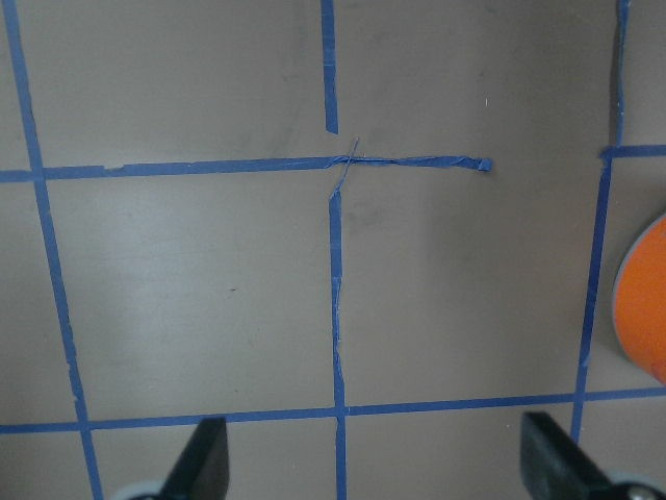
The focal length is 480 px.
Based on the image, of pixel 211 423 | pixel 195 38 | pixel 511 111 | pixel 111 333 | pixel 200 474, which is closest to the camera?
pixel 200 474

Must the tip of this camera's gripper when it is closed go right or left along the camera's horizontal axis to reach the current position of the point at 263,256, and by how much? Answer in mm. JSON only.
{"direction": "left", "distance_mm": 74}

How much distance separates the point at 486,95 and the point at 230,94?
209 mm

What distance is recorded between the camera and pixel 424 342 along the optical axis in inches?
17.80

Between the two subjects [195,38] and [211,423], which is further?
[195,38]

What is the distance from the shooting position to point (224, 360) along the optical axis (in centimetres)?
44.8

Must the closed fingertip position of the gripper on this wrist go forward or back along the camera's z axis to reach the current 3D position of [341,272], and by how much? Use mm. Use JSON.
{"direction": "forward", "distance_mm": 271}

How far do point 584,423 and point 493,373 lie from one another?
114 mm

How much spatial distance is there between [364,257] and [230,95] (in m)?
0.176

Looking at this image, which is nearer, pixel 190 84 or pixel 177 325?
pixel 190 84

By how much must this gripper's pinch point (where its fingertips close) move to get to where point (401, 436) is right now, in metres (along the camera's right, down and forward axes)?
(0.054, 0.125, 0.317)

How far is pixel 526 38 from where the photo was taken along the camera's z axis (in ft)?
1.274

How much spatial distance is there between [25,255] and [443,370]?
0.389 metres

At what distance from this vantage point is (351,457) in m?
0.481

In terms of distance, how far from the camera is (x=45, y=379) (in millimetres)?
445

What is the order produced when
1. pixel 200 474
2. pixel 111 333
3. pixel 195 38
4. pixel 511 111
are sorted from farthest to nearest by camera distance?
1. pixel 111 333
2. pixel 511 111
3. pixel 195 38
4. pixel 200 474

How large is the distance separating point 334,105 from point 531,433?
0.314 meters

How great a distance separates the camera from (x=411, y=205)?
0.419 m

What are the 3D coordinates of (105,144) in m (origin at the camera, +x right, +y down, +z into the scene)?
(-0.187, -0.088, 0.394)

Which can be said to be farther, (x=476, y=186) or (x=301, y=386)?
(x=301, y=386)

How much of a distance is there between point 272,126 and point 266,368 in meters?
0.219

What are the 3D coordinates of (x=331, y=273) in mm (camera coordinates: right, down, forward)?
(-3, 19, 431)

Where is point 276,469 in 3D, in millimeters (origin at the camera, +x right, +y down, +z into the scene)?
(-58, 216, 481)

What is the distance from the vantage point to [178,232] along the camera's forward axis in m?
0.415

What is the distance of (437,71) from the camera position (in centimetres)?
39.2

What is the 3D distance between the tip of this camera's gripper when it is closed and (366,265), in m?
0.274

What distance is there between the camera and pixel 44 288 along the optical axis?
423 millimetres
